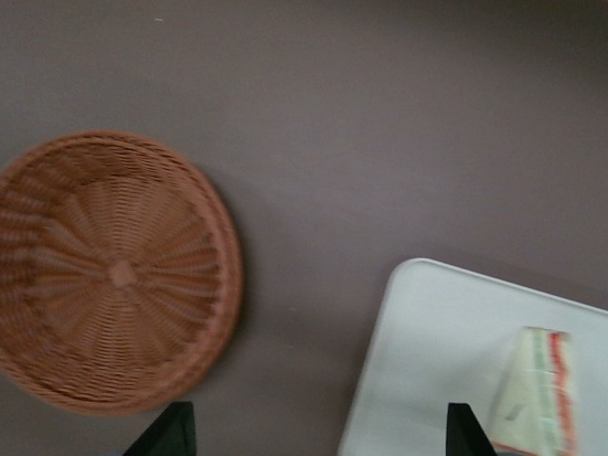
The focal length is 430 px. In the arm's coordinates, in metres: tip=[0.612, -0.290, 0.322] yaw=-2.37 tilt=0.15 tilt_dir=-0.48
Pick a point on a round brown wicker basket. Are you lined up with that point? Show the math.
Round brown wicker basket: pixel (121, 264)
Going straight down, the gripper lands at: (357, 310)
Offset right in the picture ~ -0.260 m
Offset up in the picture ~ 0.056 m
Picture right, in the arm's axes = (cos(yaw), sin(yaw)) = (cos(-2.37), sin(-2.37)) = (-0.717, -0.697)
Picture up, in the arm's axes = (-sin(yaw), cos(yaw)) = (0.697, -0.717)
Move = offset right * picture right + offset up * picture up = -0.260 * (-0.717, -0.697) + 0.056 * (0.697, -0.717) = (0.225, 0.141) m
New position = tip + move = (0.612, -0.290) + (0.225, 0.141) = (0.837, -0.149) m
Length of the move = sqrt(0.225**2 + 0.141**2) = 0.266 m
Lined up (within 0.02 m)? 0.266 >= 0.02, so no
